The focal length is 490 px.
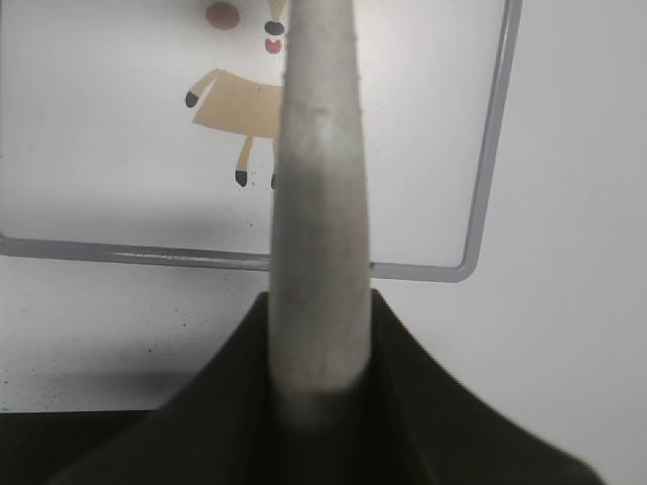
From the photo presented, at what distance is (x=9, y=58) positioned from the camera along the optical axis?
0.658 feet

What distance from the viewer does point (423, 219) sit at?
23.9cm

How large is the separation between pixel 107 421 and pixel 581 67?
11.16 inches

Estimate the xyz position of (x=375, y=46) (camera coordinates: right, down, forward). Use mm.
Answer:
(22, -78, 220)

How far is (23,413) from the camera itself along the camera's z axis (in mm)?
234

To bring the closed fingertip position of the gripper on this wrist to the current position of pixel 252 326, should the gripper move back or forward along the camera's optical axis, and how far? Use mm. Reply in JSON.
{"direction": "back", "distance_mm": 23}

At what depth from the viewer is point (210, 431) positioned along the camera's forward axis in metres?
0.07

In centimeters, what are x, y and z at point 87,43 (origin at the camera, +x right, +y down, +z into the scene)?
(-9.7, -7.3, 20.4)

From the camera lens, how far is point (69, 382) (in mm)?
235

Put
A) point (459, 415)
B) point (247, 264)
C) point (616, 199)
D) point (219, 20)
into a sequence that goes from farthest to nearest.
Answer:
point (616, 199) → point (247, 264) → point (219, 20) → point (459, 415)

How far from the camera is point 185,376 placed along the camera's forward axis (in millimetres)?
243

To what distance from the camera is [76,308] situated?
229 millimetres

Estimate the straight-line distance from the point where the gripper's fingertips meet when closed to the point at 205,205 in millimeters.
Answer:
119

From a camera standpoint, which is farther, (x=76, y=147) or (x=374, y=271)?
(x=374, y=271)

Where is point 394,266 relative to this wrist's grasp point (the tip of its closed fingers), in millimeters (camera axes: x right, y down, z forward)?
(35, -5, 119)

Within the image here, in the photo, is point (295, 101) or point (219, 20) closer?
point (295, 101)

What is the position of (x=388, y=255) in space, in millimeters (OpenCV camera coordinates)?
(30, 15, 239)

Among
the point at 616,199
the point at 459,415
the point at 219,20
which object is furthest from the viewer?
the point at 616,199

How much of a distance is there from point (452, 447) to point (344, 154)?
46mm

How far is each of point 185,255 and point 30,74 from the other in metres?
0.10

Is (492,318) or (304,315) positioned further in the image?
(492,318)

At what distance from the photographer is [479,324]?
26.0cm

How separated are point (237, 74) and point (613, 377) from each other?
25.7 centimetres

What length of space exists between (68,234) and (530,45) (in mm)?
226

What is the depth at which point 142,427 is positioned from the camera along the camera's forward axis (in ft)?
0.22

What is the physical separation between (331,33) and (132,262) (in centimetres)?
17.6

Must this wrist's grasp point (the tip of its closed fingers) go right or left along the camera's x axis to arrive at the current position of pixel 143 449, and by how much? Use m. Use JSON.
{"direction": "left", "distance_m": 0.021}
